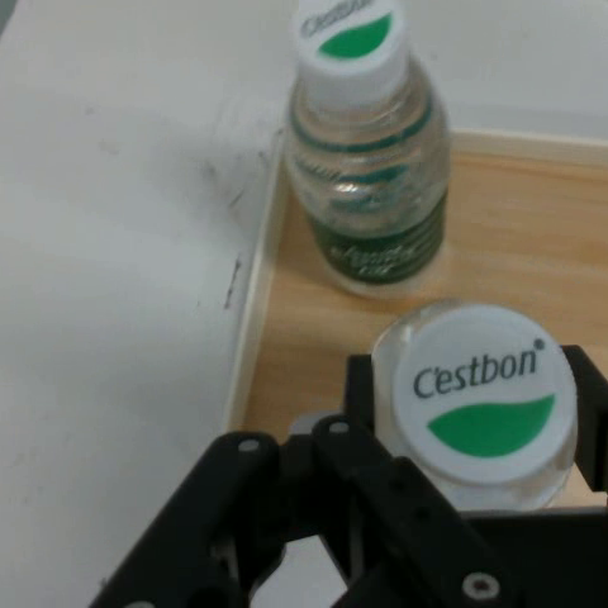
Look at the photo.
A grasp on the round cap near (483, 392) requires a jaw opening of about 39 millimetres.
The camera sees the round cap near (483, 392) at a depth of 168 millimetres.
